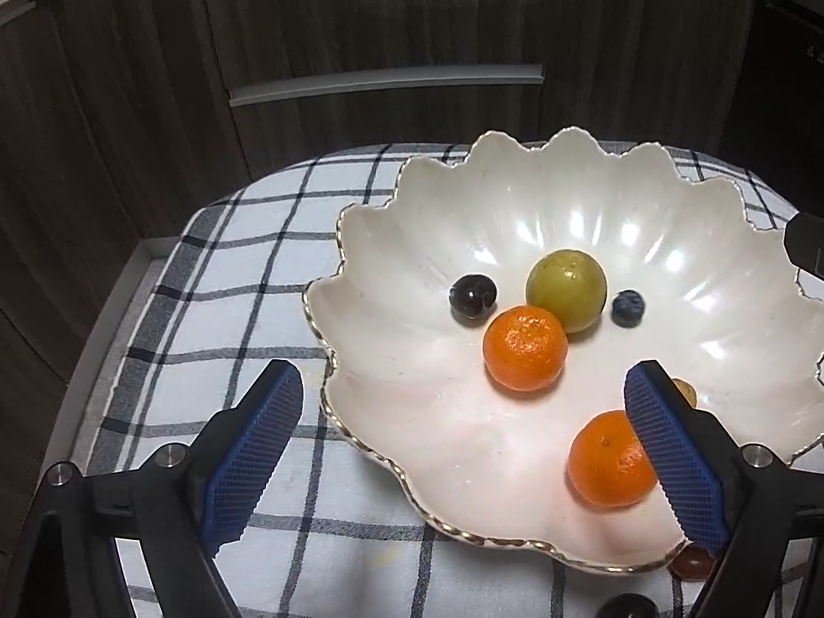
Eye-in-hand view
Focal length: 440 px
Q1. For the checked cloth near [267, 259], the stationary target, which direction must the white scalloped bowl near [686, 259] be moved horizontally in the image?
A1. left

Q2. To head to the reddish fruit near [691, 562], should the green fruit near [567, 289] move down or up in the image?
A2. down

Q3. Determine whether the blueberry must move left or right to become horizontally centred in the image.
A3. left

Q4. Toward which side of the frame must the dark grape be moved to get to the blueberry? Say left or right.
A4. right

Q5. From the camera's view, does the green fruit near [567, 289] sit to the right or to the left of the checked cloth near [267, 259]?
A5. right

